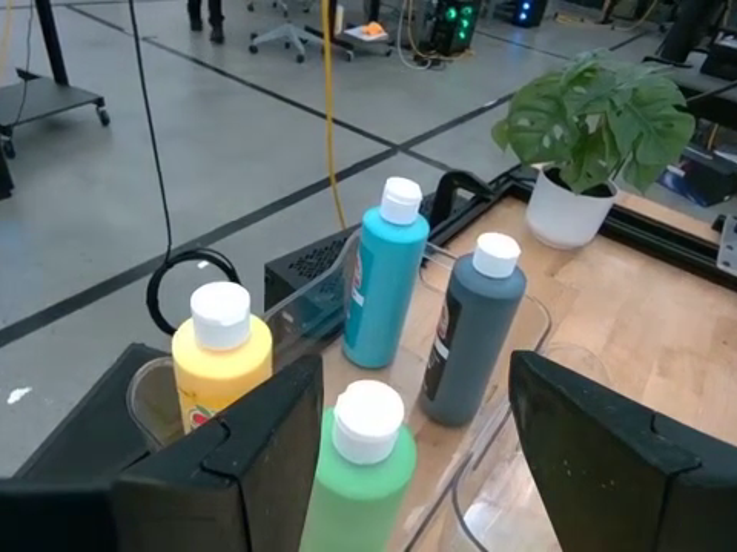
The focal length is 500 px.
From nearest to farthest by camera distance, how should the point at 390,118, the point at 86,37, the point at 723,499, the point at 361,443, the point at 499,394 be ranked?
the point at 723,499 → the point at 361,443 → the point at 499,394 → the point at 390,118 → the point at 86,37

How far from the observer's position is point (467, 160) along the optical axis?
2.914 meters

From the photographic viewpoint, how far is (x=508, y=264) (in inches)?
12.52

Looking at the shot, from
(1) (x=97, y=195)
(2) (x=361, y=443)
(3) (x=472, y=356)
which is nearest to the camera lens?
(2) (x=361, y=443)

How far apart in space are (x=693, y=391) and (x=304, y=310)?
37.8cm

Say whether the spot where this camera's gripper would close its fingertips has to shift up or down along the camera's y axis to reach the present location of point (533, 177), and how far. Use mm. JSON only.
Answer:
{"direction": "up", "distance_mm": 167}

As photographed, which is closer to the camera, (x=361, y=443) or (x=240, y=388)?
(x=361, y=443)

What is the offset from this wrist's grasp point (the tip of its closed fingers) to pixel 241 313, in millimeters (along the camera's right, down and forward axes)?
(-70, -2, 126)

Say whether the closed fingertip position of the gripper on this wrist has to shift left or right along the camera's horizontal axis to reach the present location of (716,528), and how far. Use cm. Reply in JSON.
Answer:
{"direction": "right", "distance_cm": 2.6}

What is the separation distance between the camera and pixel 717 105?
883 millimetres

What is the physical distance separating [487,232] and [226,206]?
1739 mm

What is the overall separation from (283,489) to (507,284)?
0.267 m

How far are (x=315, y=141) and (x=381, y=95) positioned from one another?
99.3 centimetres

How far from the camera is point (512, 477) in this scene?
0.373m

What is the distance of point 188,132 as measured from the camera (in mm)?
2700

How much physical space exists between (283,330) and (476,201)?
0.370 metres

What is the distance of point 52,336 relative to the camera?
1.493 metres

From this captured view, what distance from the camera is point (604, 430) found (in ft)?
0.227

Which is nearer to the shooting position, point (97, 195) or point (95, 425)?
point (95, 425)

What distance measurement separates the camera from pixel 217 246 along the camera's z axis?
195.6 cm

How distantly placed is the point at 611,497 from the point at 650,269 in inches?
25.93

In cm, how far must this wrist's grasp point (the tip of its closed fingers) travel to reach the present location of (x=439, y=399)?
29.2

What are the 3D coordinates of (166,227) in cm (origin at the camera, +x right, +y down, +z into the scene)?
(-81.6, -19.5, 199.8)

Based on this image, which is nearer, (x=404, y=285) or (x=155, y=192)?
(x=404, y=285)

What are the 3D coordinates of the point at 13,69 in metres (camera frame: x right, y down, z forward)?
(-2.121, -1.232, 2.931)

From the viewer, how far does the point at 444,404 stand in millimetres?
390

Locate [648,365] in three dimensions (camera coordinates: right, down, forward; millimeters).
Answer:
(280, 90, 494)
